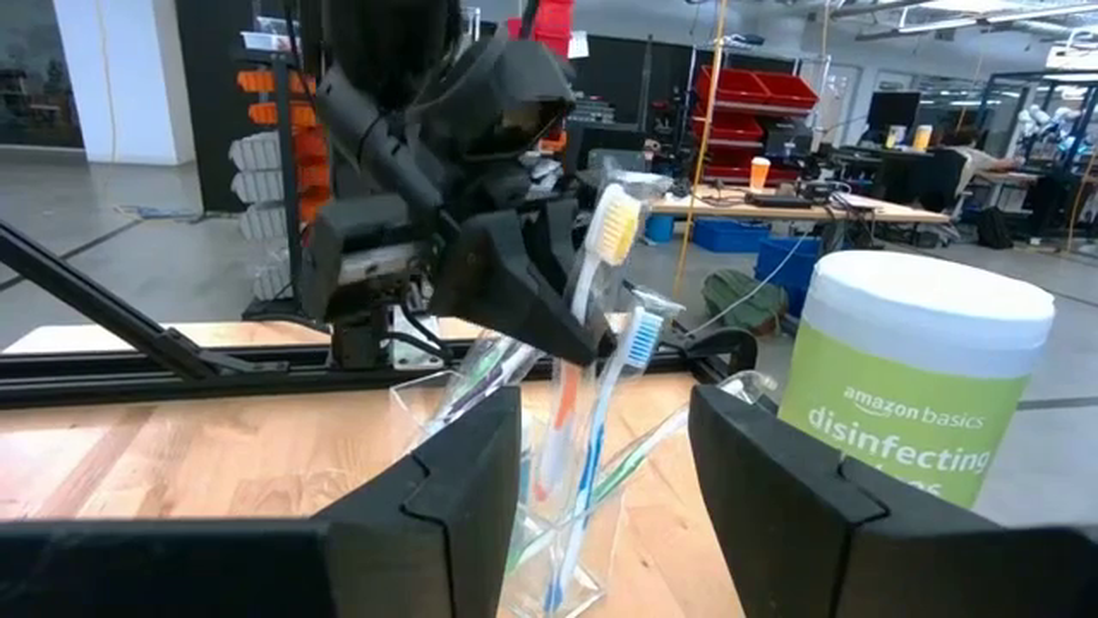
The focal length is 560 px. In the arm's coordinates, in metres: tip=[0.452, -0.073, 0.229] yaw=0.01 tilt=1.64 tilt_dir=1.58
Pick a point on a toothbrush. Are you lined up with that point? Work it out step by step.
Toothbrush: at (645, 325)
Spot straight below the gripper: below the picture
Gap right in the picture: about 0.032 m
Gap up in the picture: about 0.133 m
Picture right, in the arm's axes = (cos(yaw), sin(yaw)) = (cos(0.01), sin(0.01)) = (1.000, 0.010)
Picture up, in the arm's axes = (-sin(yaw), cos(yaw)) = (-0.010, 1.000)
Move = gap right * picture right + gap up * picture up = 0.032 * (1.000, 0.010) + 0.133 * (-0.010, 1.000) = (0.031, 0.133) m
Target = tip + move = (0.452, -0.073) + (0.031, 0.133) = (0.483, 0.060) m
Distance to move = sqrt(0.031^2 + 0.133^2) = 0.137 m
Lined up (within 0.02 m)? 0.137 >= 0.02, so no
